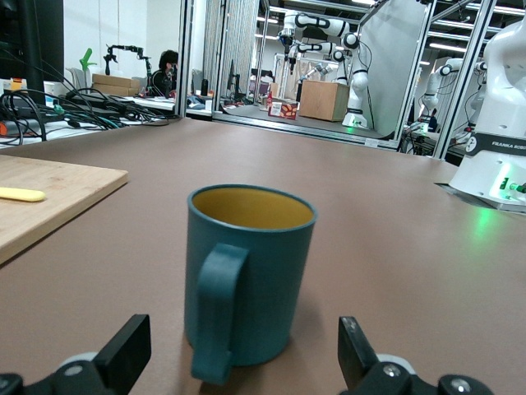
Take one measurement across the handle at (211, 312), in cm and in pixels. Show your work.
True span ≈ 1.8 cm
Edge pixels: (197, 310), (233, 316)
Apparent span = sqrt((233 - 197)^2 + (316 - 310)^2) = 36 px
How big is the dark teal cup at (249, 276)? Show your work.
True span ≈ 11.6 cm
Edge pixels: (247, 365), (252, 186)
Apparent span = sqrt((252 - 247)^2 + (365 - 186)^2) = 179 px
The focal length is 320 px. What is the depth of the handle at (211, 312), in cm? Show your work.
Depth = focal length * true span / apparent span = 320 * 1.8 / 36 = 16.0 cm
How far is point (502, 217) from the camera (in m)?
0.62
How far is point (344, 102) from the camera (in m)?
2.64
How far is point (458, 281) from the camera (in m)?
0.34
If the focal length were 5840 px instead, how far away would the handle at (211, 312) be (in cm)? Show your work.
Depth = focal length * true span / apparent span = 5840 * 1.8 / 36 = 292.0 cm
